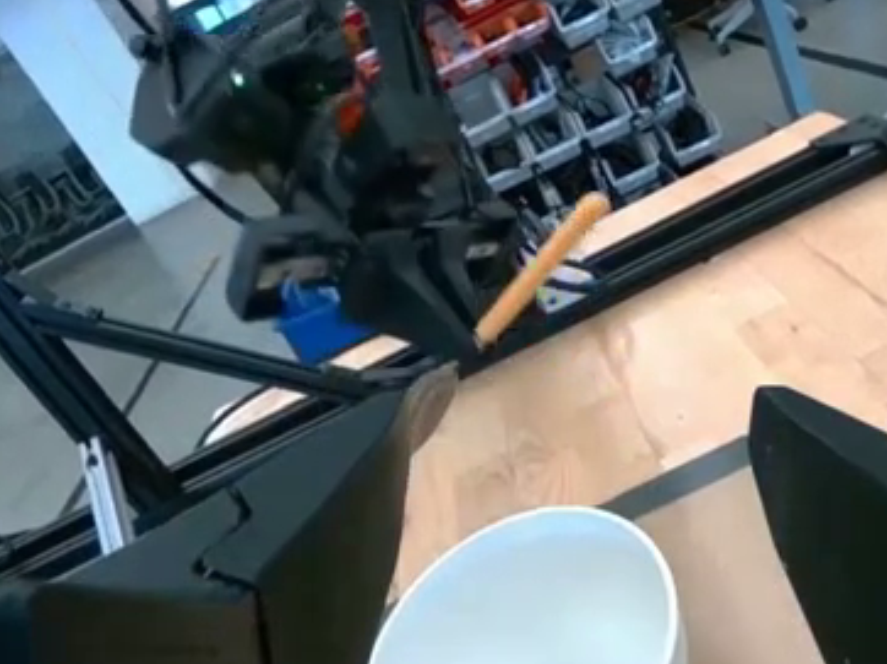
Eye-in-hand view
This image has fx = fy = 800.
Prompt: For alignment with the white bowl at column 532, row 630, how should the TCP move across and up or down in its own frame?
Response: Right 0.6cm; down 25.7cm.

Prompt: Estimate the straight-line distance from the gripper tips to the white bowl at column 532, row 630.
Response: Around 34.2cm.

